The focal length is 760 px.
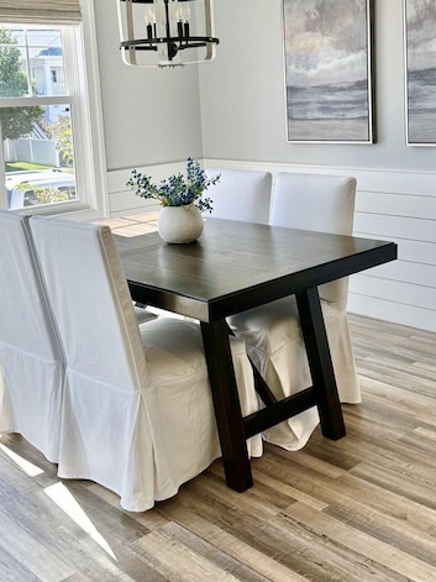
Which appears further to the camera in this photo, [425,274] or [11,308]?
[425,274]

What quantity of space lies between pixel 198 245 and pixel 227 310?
0.82 m

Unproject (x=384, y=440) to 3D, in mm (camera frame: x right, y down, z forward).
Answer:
(641, 567, 3022)

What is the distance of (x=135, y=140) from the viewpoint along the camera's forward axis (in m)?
4.95

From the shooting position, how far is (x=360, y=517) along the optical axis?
2532mm

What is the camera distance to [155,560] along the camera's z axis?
7.82 ft

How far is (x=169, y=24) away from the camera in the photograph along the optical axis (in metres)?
2.70

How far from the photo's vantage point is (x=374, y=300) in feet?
14.6

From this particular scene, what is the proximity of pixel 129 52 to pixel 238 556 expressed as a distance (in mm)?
1832

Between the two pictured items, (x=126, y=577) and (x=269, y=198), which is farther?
(x=269, y=198)

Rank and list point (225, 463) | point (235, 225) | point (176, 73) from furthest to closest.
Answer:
point (176, 73) > point (235, 225) > point (225, 463)

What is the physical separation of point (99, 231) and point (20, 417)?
44.7 inches

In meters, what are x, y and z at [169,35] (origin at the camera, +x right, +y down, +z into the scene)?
(-0.18, -0.93, 2.71)

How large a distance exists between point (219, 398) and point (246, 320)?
1.64ft

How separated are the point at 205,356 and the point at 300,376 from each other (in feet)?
1.95

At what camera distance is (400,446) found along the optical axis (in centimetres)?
297

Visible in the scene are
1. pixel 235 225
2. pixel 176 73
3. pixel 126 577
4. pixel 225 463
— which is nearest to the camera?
pixel 126 577

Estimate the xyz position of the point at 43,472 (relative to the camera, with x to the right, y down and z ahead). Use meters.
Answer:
(-0.65, 0.67, 2.93)

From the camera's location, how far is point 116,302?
95.9 inches

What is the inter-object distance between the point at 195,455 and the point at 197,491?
0.39 feet

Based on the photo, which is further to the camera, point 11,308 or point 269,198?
point 269,198

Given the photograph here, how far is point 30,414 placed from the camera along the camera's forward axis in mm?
3063

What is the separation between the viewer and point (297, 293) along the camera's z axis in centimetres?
280
